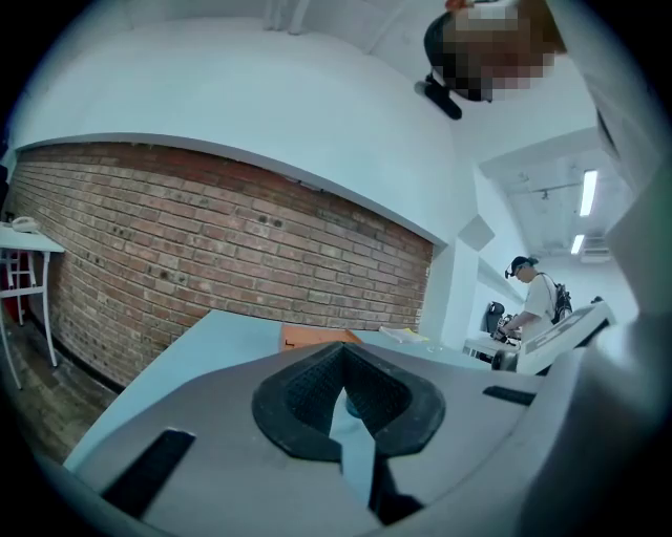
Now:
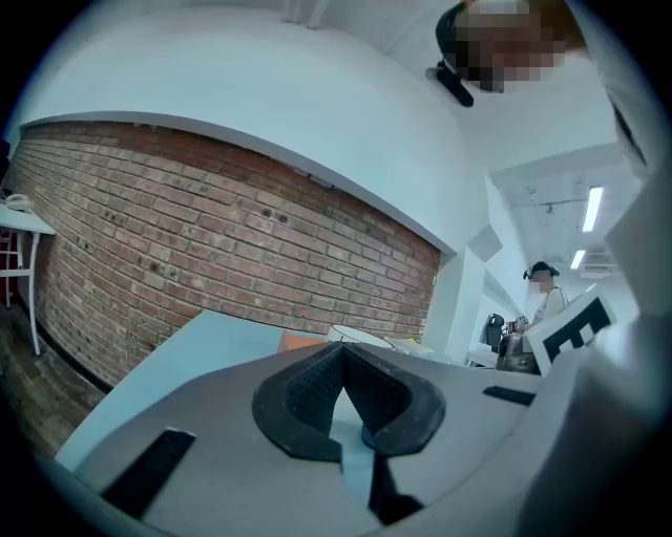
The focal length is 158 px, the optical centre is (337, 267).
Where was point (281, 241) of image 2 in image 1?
[278, 244]
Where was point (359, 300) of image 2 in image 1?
[353, 293]
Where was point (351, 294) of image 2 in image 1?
[345, 288]
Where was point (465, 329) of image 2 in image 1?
[462, 317]
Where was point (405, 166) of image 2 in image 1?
[390, 164]
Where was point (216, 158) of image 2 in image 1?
[213, 172]
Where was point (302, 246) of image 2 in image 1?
[297, 247]
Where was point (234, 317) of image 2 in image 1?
[239, 314]
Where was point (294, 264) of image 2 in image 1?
[291, 264]
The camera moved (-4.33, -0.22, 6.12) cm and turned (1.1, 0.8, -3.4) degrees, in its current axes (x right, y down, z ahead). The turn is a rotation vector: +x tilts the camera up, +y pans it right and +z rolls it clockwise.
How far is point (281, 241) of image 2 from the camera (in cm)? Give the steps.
In image 1: (278, 244)
Lens distortion: small
With the camera's turn undone = (278, 244) rotated by (-1.1, -0.8, 3.4) degrees = (277, 243)
Shift in x = 277 − 281 = -4 px, too small to triangulate
Depth by eye ≈ 62.0 cm
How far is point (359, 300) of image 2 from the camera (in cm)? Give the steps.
In image 1: (353, 293)
Lens distortion: small
With the camera's turn undone = (353, 293) rotated by (-1.1, -0.8, 3.4) degrees = (349, 297)
Shift in x = 349 − 359 = -10 px
Pixels from centre = 349 − 337 = 12 px
Depth = (focal length × move right − pixels from centre × move ahead) / shift = (158 × (-4.33) − 12 × 6.12) / (-10) = (-684.14 − 73.44) / (-10) = -757.58 / (-10) = 75.8 cm
